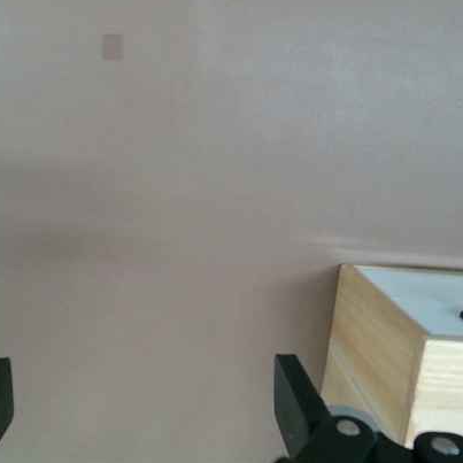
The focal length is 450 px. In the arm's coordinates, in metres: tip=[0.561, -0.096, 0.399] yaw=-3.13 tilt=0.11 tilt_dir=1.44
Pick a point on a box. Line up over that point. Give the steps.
Box: at (424, 369)
Where the gripper would land: (170, 182)
Gap right in the picture ≈ 0.220 m
Gap up in the picture ≈ -0.134 m
Picture right, in the arm's axes = (cos(yaw), sin(yaw)) = (cos(-3.13), sin(-3.13)) = (-1.000, -0.012)
Picture up, in the arm's axes = (-sin(yaw), cos(yaw)) = (0.012, -1.000)
Move = gap right × picture right + gap up × picture up = 0.220 × (-1.000, -0.012) + (-0.134) × (0.012, -1.000) = (-0.222, 0.131) m
Goal = tip + move = (0.561, -0.096) + (-0.222, 0.131) = (0.339, 0.035) m
Length of the move = √((-0.222)² + 0.131²) = 0.258 m
Lined up before the move (within 0.02 m)? 0.258 ≥ 0.02, so no
